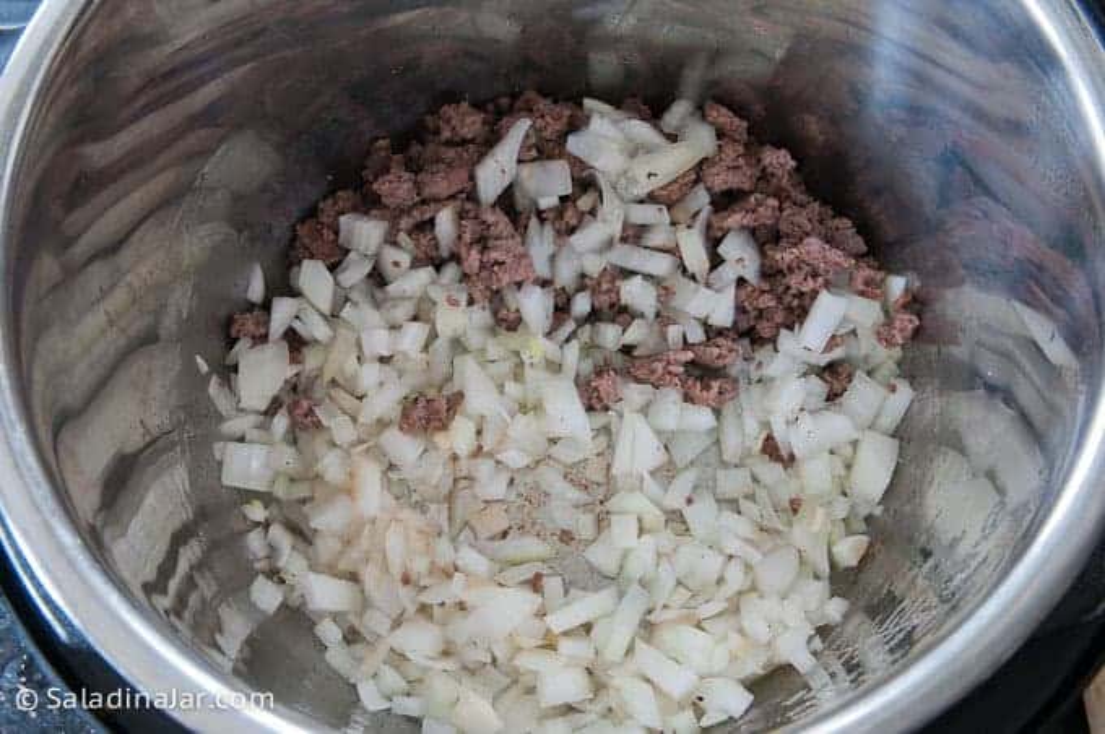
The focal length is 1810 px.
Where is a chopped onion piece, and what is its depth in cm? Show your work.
Pixel: (657, 169)
Opposite edges: (618, 189), (701, 146)
Size in the image = √((701 - 618)² + (189 - 146)²) = 93 px
Physical size ≈ 2.5 cm
Depth = focal length · physical size / size in the image = 1810 · 2.5 / 93 = 48.7 cm
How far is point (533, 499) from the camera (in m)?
0.468
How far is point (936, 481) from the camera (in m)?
0.455
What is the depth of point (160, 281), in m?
0.447
